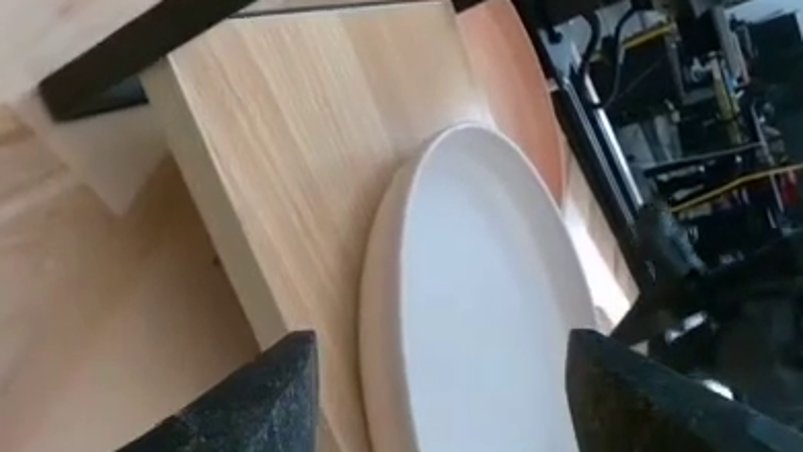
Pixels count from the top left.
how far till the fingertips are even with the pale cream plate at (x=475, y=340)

12.0 cm.

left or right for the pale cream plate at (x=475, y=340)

Right.

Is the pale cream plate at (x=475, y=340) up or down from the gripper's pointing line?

Down.

